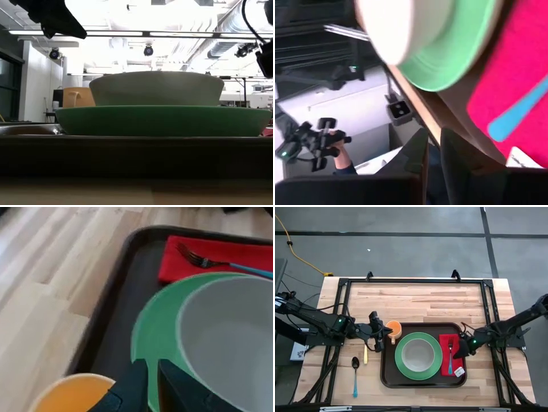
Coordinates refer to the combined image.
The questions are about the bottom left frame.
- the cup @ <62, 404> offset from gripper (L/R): 2.7 inches to the left.
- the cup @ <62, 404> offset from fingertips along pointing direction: 3.5 inches.
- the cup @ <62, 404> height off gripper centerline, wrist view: 3.2 inches down.
